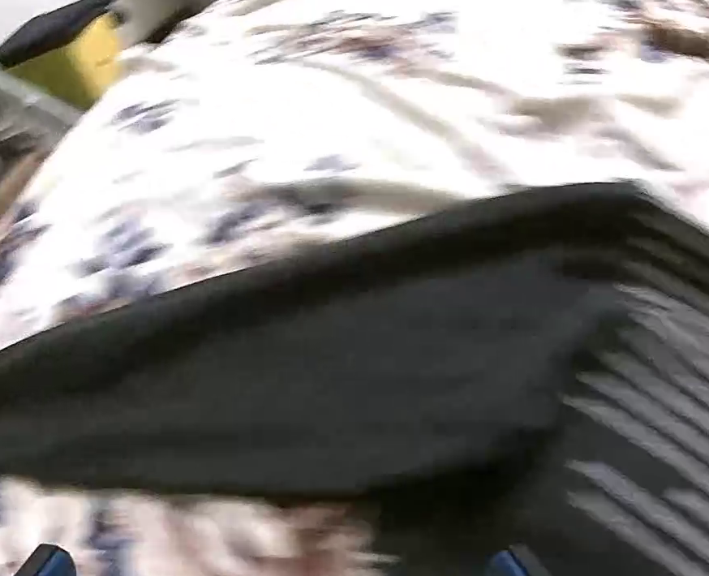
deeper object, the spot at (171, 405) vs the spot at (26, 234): The spot at (26, 234).
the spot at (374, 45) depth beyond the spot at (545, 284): 8 inches.
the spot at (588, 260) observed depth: 12 inches.
